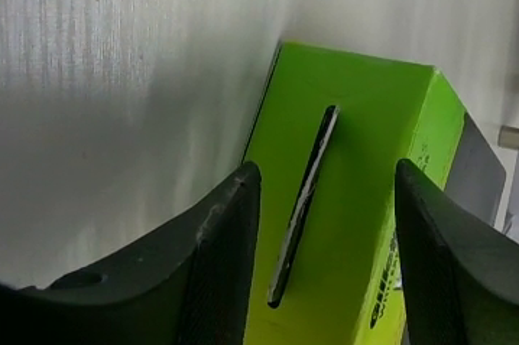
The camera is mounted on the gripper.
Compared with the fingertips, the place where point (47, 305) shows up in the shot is lower.
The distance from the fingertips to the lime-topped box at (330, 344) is 1.8 in.
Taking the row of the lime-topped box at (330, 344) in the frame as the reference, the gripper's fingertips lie above it.
